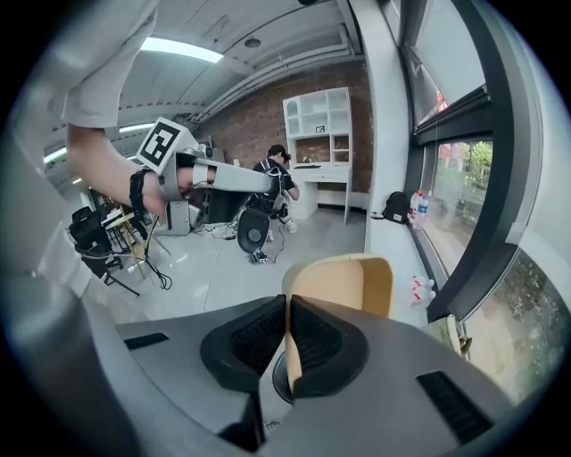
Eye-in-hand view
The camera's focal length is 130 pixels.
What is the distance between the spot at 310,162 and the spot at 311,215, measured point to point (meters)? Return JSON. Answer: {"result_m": 0.92}
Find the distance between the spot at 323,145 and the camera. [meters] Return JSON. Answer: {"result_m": 1.93}
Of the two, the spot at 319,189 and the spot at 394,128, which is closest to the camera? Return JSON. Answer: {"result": "spot at 394,128"}
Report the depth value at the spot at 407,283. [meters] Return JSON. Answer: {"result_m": 0.44}
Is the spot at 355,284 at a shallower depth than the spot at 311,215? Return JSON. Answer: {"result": true}
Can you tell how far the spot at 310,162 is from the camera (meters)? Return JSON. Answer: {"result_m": 2.16}
